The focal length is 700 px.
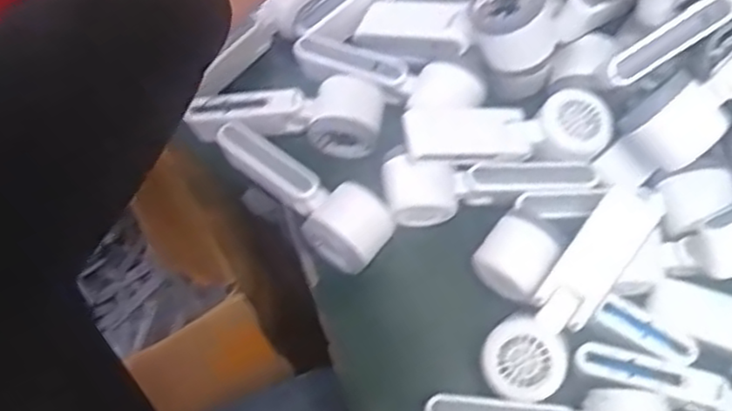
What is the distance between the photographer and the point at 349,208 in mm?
547

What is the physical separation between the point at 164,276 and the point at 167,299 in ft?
0.11

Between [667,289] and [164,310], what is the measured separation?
1.993 ft

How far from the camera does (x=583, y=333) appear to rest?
0.51 m

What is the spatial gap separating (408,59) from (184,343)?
0.40 metres

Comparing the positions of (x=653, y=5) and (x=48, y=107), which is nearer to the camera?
(x=48, y=107)

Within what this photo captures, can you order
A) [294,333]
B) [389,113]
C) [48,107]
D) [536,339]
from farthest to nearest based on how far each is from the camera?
[294,333] > [389,113] > [536,339] > [48,107]

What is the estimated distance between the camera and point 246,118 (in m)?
0.59

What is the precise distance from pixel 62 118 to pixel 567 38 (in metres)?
0.39

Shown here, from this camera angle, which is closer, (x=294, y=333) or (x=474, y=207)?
(x=474, y=207)

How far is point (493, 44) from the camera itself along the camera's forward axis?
1.854ft

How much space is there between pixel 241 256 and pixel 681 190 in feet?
1.72

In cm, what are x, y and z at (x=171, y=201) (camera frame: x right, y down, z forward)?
(-23.2, -0.5, 83.5)

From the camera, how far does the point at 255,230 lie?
2.886 feet

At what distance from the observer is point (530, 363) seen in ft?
1.59

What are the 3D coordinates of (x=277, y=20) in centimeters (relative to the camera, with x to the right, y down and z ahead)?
(-8.0, -16.6, 63.0)

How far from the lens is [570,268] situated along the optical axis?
49.6cm

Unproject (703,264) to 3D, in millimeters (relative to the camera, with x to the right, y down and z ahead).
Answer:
(247, 43, 513)

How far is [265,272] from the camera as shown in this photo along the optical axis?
0.88 metres

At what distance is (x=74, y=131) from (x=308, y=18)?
30.7 cm

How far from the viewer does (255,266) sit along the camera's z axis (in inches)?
34.57

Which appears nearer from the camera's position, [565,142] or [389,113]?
[565,142]

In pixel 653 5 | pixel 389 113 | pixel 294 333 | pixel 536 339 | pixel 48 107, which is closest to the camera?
pixel 48 107
